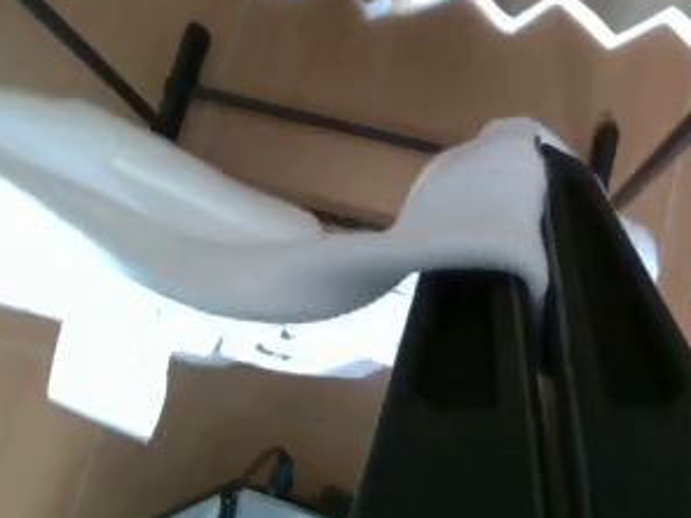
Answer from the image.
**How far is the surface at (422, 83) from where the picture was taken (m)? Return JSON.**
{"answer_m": 1.33}

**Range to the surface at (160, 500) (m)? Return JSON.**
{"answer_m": 1.28}

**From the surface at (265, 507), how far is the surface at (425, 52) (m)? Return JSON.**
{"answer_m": 0.79}

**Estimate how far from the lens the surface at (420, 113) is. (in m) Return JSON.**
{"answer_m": 1.32}

